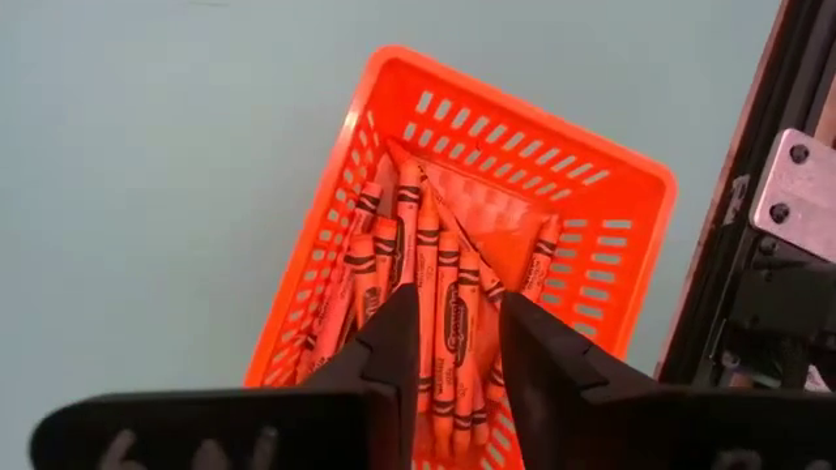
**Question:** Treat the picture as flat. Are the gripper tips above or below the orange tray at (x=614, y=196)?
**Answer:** below

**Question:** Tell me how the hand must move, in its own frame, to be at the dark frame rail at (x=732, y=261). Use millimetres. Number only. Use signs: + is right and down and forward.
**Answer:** [133, 25, 83]

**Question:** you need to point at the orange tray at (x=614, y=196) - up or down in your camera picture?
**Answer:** up

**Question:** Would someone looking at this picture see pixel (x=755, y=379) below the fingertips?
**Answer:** yes

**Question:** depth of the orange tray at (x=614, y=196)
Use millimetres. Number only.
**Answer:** 163

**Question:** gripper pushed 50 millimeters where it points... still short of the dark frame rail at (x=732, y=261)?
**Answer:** yes

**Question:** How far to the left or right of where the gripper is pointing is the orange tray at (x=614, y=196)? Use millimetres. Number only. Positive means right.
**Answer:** 63

